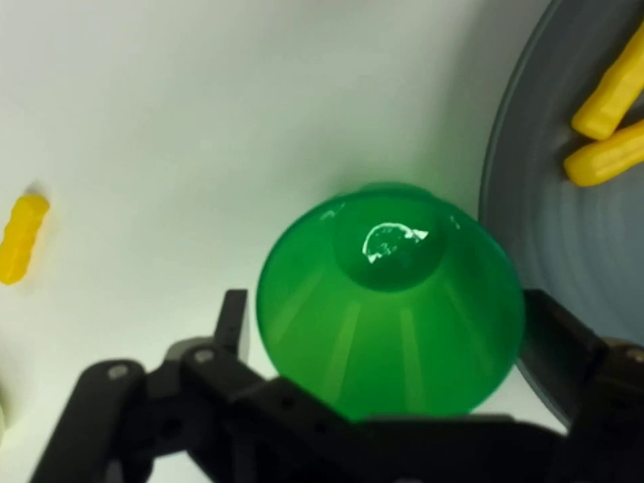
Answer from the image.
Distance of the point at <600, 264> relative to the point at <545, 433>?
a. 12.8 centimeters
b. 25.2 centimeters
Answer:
a
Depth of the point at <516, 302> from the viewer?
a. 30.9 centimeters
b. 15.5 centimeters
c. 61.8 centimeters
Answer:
b
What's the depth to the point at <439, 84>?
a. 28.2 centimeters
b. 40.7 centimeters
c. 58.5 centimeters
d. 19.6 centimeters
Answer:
d
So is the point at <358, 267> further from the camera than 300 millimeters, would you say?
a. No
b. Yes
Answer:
a
